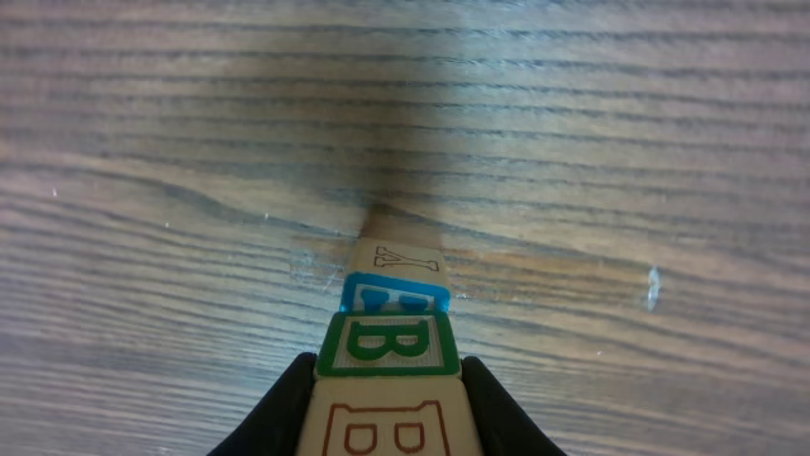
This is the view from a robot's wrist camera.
how much sideways and how much vertical for the gripper to target the green-marked cube
Measure in mm. No need to be exact.
Answer: About 5 mm left and 10 mm up.
